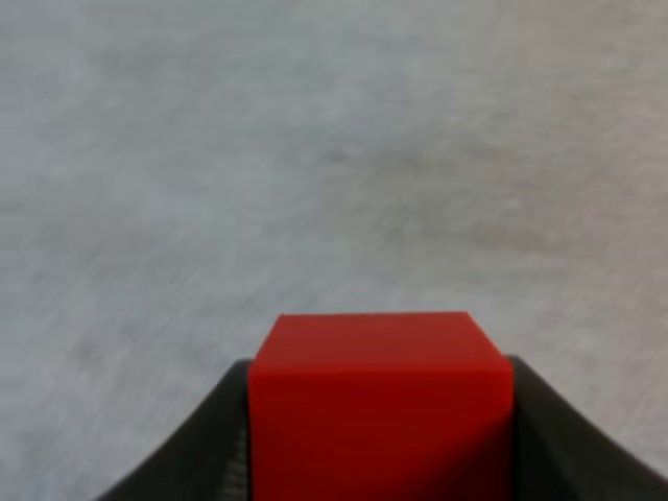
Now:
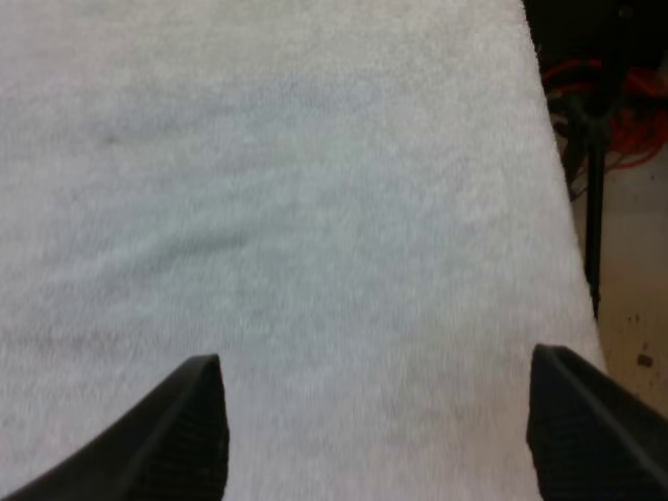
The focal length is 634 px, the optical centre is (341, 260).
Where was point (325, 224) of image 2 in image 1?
[594, 351]
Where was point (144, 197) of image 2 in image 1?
[380, 247]
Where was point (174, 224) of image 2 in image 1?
[411, 295]
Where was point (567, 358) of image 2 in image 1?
on the gripper
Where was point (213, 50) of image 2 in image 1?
[509, 50]
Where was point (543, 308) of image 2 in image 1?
out of view
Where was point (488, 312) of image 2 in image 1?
out of view
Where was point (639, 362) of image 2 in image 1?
out of view
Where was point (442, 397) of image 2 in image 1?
out of view
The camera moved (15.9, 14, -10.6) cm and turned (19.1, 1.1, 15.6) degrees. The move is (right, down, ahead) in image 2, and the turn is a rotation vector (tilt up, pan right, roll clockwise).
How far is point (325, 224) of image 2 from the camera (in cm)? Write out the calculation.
Same point in image 1: (594, 351)
Lens distortion: small
With the camera's turn undone = (594, 351) rotated by (-19.1, -1.1, -15.6) degrees = (649, 501)
Parallax in x = 649 - 325 = 324 px
Pixels from centre = 649 - 341 = 308 px
Depth = (focal length * move right - pixels from centre * move ahead) / parallax = (634 * 15.9 - 308 * (-10.6)) / 324 = (10080.6 - (-3264.8)) / 324 = 13345.4 / 324 = 41.2 cm
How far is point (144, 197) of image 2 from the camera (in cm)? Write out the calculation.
Same point in image 1: (380, 247)
Lens distortion: small
With the camera's turn undone = (380, 247) rotated by (-19.1, -1.1, -15.6) degrees = (394, 453)
Parallax in y = 453 - 197 = 256 px
Pixels from centre = 453 - 260 = 193 px
Depth = (focal length * move down - pixels from centre * move ahead) / parallax = (634 * 14 - 193 * (-10.6)) / 256 = (8876 - (-2045.8)) / 256 = 10921.8 / 256 = 42.7 cm
